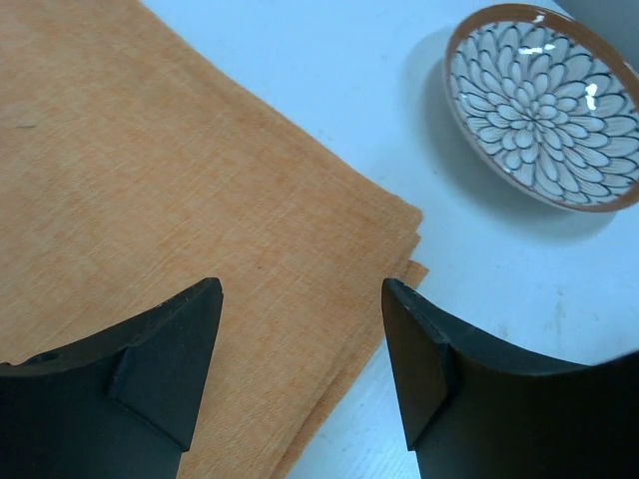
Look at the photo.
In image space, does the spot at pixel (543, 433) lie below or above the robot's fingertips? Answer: The spot at pixel (543, 433) appears below the robot's fingertips in the image.
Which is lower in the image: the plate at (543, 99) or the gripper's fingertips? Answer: In the image, the gripper's fingertips appear lower than the plate at (543, 99).
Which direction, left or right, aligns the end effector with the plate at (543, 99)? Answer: Right, no doubt.
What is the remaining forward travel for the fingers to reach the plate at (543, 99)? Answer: 262 mm.
